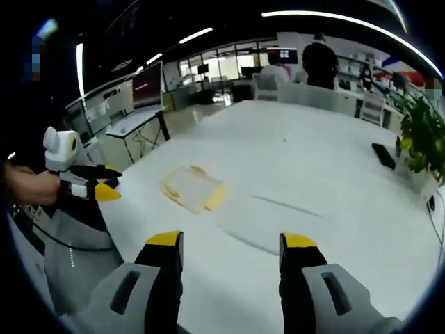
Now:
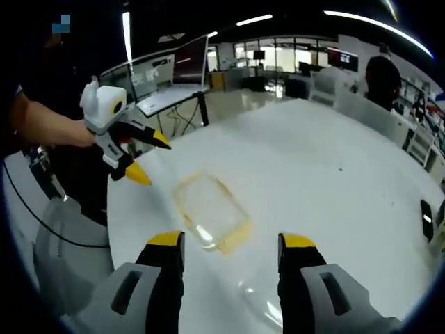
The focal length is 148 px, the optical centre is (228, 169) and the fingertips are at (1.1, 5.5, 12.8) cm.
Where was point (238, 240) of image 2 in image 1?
[218, 198]
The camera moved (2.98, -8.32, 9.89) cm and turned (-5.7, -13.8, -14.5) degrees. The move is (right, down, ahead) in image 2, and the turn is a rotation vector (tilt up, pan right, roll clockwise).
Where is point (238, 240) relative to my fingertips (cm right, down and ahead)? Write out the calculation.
Match in image 1: (218, 198)
Lens distortion: too large to triangulate
Depth ≈ 23.0 cm
Right of the camera ≈ 1.7 cm
Down from the camera ≈ 12.0 cm
From the fingertips = (right, down, depth) - fingertips = (1.7, 12.0, 23.0) - (1.1, 5.5, 12.8) = (0.6, 6.5, 10.2) cm
Between the fingers? no
